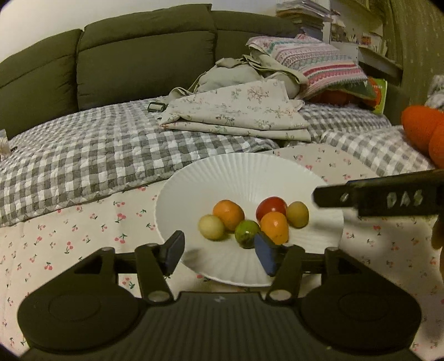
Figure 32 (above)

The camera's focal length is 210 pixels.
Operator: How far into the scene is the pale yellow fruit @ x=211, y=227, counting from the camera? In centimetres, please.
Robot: 20.8 centimetres.
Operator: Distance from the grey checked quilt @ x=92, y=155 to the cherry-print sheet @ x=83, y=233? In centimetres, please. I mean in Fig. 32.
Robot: 13.8 centimetres.
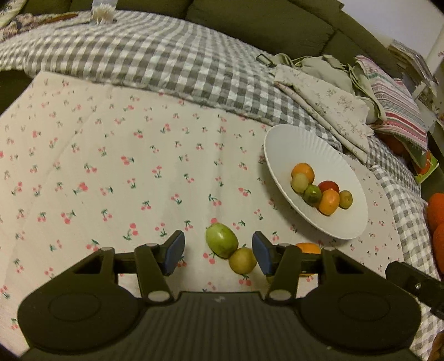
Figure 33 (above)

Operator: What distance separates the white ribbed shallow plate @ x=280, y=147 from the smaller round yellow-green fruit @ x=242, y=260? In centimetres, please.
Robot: 19.3 centimetres.
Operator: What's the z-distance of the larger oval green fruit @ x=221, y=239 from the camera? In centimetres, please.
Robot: 19.2 centimetres.
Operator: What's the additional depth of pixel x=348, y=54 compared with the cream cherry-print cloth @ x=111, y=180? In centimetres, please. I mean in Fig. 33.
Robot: 45.9 centimetres.
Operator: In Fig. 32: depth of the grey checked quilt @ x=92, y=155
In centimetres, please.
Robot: 30.0 centimetres.
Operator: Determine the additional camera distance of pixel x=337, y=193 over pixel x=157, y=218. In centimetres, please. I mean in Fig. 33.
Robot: 6.0 centimetres.
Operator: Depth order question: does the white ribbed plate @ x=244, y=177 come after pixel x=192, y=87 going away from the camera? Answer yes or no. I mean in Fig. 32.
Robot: No.
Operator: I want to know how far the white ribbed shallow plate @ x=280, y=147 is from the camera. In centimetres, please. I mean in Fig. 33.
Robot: 30.9 centimetres.
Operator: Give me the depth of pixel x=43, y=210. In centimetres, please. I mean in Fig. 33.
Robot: 15.6 centimetres.
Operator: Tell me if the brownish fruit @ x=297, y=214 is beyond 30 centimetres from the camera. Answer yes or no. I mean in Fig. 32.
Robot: No.
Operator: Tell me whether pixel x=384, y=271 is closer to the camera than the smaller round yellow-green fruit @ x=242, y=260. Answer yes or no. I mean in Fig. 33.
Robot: No.
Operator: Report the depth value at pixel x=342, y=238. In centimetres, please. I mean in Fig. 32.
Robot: 22.0 centimetres.
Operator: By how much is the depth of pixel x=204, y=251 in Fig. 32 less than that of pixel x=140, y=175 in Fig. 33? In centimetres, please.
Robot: 3.1 centimetres.
